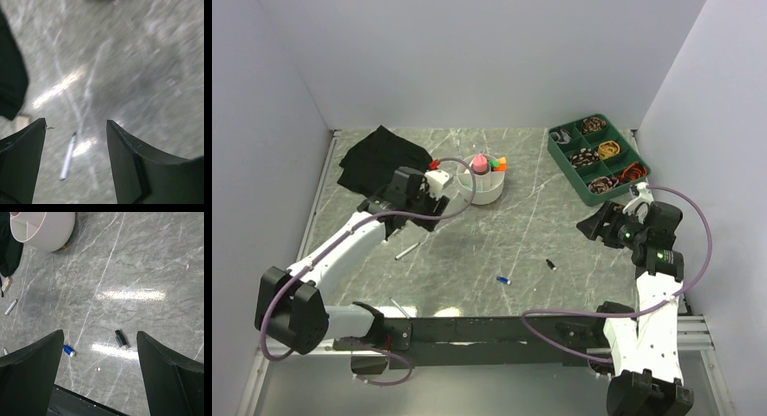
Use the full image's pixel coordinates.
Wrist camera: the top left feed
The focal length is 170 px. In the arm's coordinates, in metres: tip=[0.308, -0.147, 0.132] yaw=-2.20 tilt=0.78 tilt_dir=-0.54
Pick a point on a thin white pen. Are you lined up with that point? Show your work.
Thin white pen: pixel (68, 157)
Going straight down, the gripper lands at: (86, 106)
Gap right in the image: about -0.029 m
Gap up in the image: about -0.087 m
Image right, in the arm's axes = (cos(yaw), sin(yaw)) = (cos(-2.20), sin(-2.20)) = (-0.589, -0.808)
Image up, in the arm's axes = (-sin(yaw), cos(yaw)) = (0.808, -0.589)
Move = gap right * image right + gap up * image up = -0.029 * (-0.589, -0.808) + (-0.087) * (0.808, -0.589) = (-0.053, 0.075) m
Goal = tip + move = (0.308, -0.147) + (-0.053, 0.075) = (0.255, -0.072) m
Distance to move = sqrt((-0.053)^2 + 0.075^2) = 0.092 m
Lined up (within 0.02 m)? 0.092 >= 0.02, so no
